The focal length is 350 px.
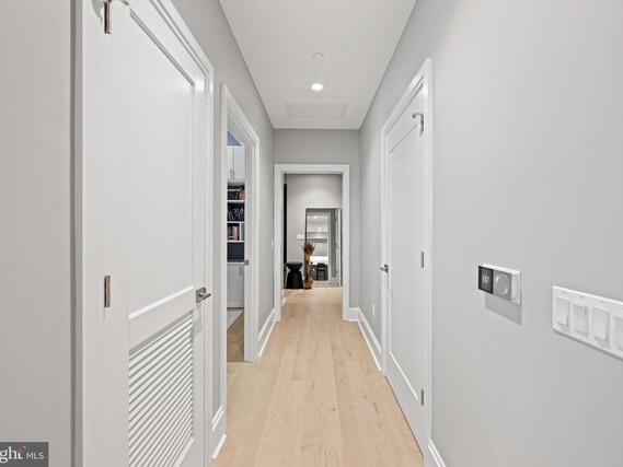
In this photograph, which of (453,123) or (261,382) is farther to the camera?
(261,382)

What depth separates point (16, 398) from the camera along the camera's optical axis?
27.6 inches

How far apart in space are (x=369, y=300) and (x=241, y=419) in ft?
6.33

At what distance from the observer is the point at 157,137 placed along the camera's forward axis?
1.27m

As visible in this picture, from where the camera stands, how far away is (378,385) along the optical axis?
2.70 m

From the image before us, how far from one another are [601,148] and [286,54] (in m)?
2.45

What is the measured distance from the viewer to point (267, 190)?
4086 millimetres

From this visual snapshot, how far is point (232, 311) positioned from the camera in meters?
5.27

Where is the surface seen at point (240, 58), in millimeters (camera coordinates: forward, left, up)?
(2652, 535, 1324)

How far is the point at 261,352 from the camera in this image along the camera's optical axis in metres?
3.41

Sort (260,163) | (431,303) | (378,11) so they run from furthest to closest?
(260,163), (378,11), (431,303)

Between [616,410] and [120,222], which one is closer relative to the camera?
[616,410]

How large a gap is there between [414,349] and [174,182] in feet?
5.31

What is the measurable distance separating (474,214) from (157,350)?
4.15 feet

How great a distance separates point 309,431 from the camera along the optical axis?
208 centimetres

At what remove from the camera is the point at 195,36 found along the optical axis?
5.48ft

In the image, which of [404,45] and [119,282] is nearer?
[119,282]

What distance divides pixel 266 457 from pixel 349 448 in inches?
17.9

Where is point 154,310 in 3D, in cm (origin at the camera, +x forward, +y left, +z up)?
(124, 55, -27)

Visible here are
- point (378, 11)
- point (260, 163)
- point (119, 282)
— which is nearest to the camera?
point (119, 282)

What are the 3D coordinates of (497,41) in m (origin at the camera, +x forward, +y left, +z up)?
(1.11, -0.60, 0.62)

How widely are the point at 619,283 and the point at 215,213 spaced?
5.67 ft

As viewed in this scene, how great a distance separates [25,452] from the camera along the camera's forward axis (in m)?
0.73
